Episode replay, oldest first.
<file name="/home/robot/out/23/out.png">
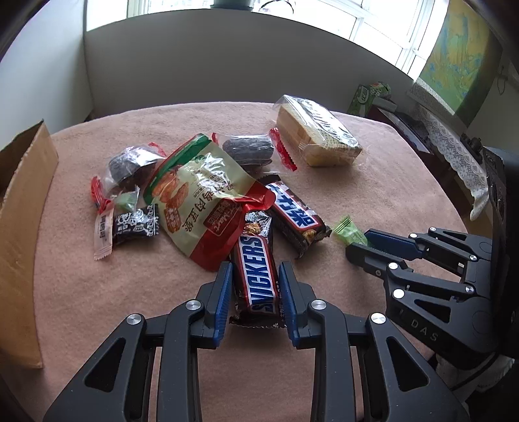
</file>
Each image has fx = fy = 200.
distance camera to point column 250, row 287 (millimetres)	104
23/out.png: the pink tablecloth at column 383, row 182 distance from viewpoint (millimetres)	232
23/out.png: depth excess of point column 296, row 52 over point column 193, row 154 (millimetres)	393
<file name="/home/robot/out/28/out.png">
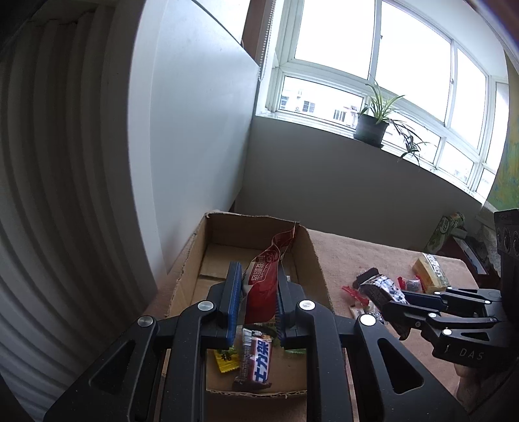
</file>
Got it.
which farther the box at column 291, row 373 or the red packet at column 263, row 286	box
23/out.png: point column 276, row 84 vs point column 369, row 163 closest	point column 369, row 163
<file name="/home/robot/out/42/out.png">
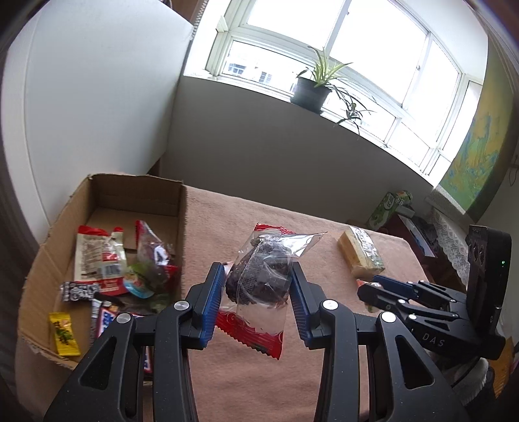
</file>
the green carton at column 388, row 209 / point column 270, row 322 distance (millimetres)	1073
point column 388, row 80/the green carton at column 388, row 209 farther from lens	point column 388, row 80
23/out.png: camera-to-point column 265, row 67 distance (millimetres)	570
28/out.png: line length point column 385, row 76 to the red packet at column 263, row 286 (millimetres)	1783
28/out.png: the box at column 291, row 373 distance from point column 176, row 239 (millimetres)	256
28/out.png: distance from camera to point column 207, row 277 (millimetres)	275
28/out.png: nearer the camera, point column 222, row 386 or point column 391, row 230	point column 222, row 386
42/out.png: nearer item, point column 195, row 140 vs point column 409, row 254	point column 409, row 254
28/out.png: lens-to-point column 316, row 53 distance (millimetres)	1059
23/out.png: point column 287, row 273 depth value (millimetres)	102
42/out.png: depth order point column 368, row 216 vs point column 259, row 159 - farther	point column 368, row 216
